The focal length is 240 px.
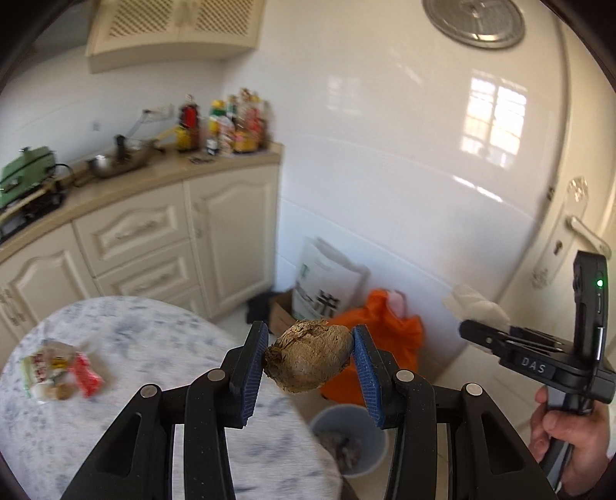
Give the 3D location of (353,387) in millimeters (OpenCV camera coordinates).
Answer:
(134, 361, 663)

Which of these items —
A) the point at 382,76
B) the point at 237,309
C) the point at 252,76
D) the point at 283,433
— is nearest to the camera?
the point at 283,433

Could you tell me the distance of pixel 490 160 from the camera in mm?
418

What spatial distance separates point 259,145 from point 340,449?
121.3 centimetres

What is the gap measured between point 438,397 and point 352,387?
2.223ft

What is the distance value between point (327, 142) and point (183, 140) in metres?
0.665

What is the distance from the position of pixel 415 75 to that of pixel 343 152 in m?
0.351

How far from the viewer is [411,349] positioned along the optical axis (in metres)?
0.693

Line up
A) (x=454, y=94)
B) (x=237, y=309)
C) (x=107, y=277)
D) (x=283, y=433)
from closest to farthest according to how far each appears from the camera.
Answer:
(x=283, y=433)
(x=454, y=94)
(x=107, y=277)
(x=237, y=309)

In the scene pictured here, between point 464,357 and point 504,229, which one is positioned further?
point 464,357

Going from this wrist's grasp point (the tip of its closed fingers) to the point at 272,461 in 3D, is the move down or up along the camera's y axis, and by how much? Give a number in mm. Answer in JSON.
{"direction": "down", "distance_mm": 156}

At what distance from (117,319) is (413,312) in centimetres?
79.7

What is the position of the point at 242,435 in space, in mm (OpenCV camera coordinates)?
(-69, 173, 200)

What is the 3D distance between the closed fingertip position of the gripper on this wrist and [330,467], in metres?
0.178

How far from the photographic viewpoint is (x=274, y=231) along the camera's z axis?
1.115 meters

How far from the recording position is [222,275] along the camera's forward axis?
3.334 ft

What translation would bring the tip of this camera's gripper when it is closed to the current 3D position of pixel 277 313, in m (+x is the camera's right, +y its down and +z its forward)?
(-0.139, 0.162, 0.919)

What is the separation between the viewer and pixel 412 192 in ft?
1.995

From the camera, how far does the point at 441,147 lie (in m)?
0.497

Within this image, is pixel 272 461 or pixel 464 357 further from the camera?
pixel 464 357

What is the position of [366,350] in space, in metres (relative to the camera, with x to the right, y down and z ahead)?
(0.024, 0.034, 0.096)

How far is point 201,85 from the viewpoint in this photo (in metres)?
0.905

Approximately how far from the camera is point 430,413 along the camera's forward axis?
57 mm

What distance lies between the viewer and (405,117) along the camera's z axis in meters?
0.526

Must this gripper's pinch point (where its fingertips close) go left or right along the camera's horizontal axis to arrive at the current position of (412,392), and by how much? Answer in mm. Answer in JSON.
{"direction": "right", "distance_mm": 34}

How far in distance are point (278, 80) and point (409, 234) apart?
0.775m

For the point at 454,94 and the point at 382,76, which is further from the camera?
the point at 382,76
